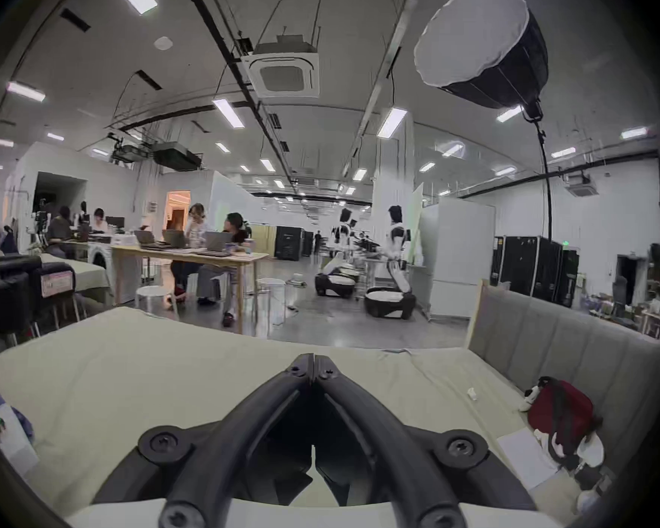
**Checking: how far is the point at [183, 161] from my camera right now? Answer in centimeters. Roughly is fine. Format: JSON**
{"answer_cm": 513}

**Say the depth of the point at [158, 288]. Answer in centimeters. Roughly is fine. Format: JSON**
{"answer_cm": 138}

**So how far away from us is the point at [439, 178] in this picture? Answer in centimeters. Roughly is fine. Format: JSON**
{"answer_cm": 769}

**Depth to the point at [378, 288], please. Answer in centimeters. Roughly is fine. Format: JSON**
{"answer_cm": 305}

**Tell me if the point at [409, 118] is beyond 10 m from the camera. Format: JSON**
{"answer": false}

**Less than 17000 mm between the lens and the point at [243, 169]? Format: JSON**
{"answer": true}

